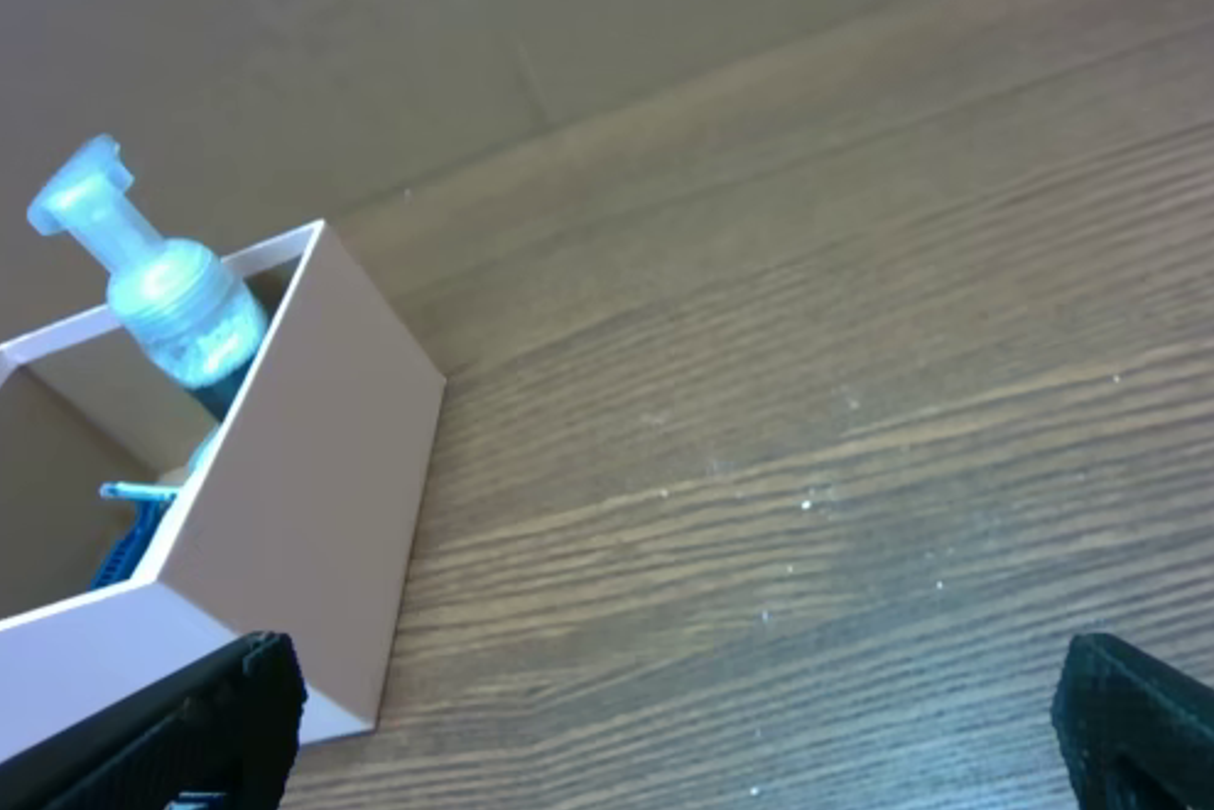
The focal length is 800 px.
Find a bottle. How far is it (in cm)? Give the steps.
Position in the image: (187, 308)
Opposite edges: (116, 315), (194, 244)
Apparent span = √((194 − 116)² + (315 − 244)²) = 105 px
Real span ≈ 3.8 cm
Distance = focal length × real span ÷ apparent span = 800 × 3.8 ÷ 105 = 29.0 cm
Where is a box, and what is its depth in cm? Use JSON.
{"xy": [23, 651], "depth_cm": 22.6}
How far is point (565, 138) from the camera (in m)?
0.581
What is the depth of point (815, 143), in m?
0.452
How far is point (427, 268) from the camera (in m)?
0.514
